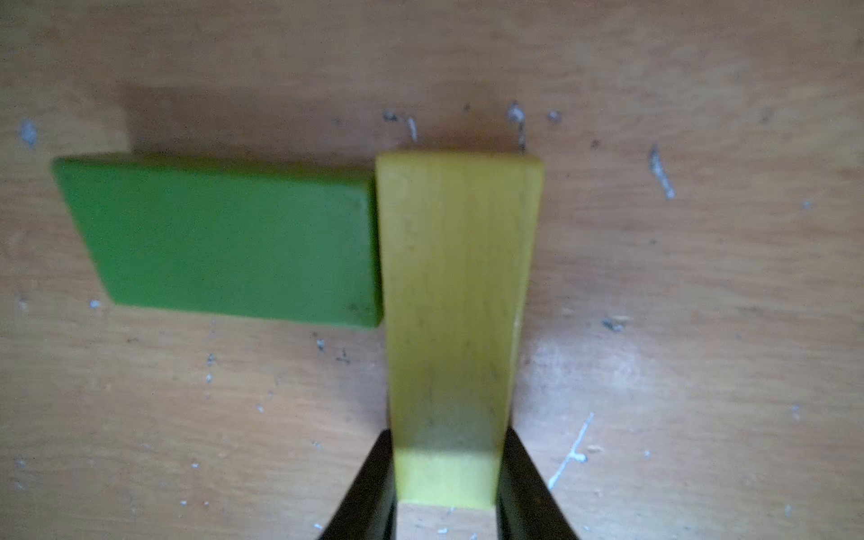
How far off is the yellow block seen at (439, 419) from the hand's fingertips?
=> 1.1 in
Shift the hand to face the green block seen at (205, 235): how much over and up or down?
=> 1.8 in left; 2.7 in up
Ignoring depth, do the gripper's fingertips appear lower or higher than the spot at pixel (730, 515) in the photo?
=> higher
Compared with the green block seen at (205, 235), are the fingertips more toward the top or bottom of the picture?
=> bottom
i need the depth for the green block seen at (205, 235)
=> 2.3 in
